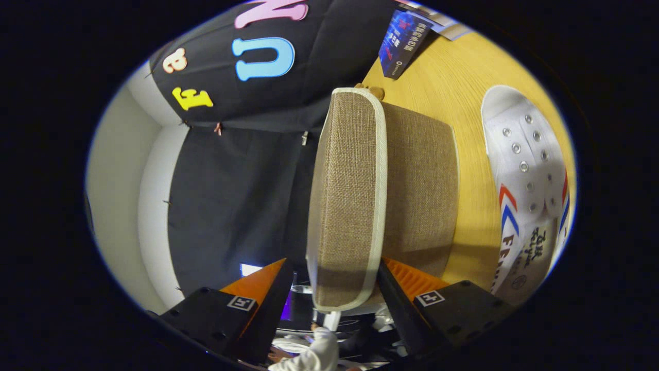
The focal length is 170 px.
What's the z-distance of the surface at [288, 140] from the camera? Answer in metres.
1.087 metres.
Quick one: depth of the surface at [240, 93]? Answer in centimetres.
71.7 centimetres.
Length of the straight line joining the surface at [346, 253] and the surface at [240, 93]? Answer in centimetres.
109.1 centimetres.
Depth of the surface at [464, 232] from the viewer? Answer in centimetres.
16.1 centimetres.
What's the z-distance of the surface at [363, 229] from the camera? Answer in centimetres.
12.5 centimetres.
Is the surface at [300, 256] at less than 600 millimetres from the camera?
No.
